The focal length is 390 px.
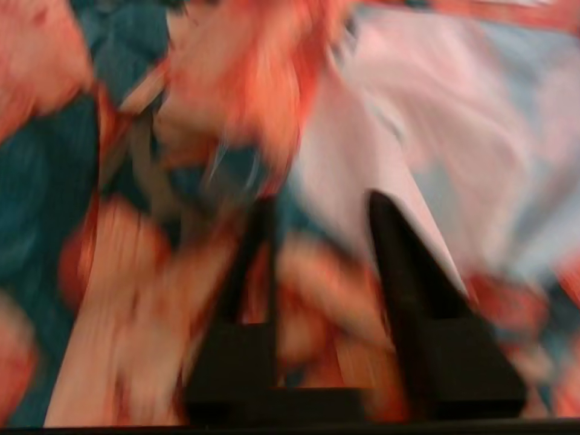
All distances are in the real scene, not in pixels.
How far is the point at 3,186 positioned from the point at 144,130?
0.061 m

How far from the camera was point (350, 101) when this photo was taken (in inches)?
7.18

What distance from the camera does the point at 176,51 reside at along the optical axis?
0.576ft

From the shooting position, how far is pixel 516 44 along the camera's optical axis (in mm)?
223

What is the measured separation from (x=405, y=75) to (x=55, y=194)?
172mm

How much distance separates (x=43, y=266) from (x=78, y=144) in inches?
2.11

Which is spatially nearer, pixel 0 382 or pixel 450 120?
pixel 0 382

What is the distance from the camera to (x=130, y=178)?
0.170 meters

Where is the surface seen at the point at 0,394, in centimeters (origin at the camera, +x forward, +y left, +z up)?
(13.6, 10.2, -6.2)

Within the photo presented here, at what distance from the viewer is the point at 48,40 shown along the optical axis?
0.167 meters

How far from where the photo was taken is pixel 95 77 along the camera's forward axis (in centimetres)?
17.1

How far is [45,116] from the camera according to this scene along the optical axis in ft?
0.552

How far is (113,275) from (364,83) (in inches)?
5.59

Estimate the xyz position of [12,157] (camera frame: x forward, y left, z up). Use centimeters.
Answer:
(16.4, 11.7, 2.5)

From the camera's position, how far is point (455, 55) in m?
0.210

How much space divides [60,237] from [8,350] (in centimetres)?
4.6

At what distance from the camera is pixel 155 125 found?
0.171 metres

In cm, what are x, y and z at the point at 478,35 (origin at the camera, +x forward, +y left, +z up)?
(21.6, -10.3, 10.0)
